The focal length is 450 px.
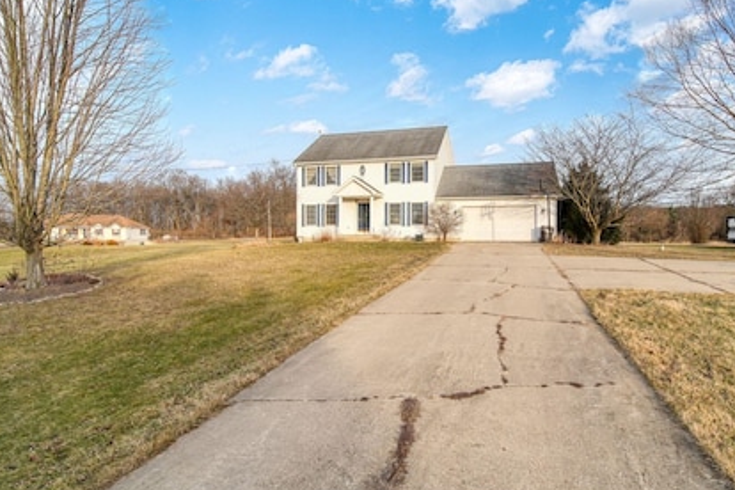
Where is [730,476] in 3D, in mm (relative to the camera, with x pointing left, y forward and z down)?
(-2079, 2438, 1324)

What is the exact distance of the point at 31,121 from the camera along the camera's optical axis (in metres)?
9.54

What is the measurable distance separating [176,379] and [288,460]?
2.12 metres

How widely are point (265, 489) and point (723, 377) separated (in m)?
4.12

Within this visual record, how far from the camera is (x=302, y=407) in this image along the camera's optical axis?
371 centimetres

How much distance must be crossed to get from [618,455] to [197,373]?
3.75 m

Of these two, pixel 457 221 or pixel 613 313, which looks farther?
pixel 457 221

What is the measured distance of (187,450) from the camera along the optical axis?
3.12 metres

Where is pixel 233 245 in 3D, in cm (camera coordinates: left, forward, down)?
(796, 2793, 6)

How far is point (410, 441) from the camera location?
304 centimetres

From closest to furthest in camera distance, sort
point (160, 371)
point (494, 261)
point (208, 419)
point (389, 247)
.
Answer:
1. point (208, 419)
2. point (160, 371)
3. point (494, 261)
4. point (389, 247)

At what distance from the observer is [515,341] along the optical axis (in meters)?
5.31

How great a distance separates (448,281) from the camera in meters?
10.1

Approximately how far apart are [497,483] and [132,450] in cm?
237

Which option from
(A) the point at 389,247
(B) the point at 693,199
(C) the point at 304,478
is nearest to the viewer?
(C) the point at 304,478

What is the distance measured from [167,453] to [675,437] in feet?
11.2

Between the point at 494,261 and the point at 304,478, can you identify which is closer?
the point at 304,478

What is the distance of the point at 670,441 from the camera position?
2.89 m

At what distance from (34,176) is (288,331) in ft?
23.8

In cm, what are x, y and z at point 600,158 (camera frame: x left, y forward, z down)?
(-1250, 2303, -456)

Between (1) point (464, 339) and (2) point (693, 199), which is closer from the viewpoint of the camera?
(1) point (464, 339)

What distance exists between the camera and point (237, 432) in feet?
11.0

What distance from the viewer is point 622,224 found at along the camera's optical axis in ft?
79.5
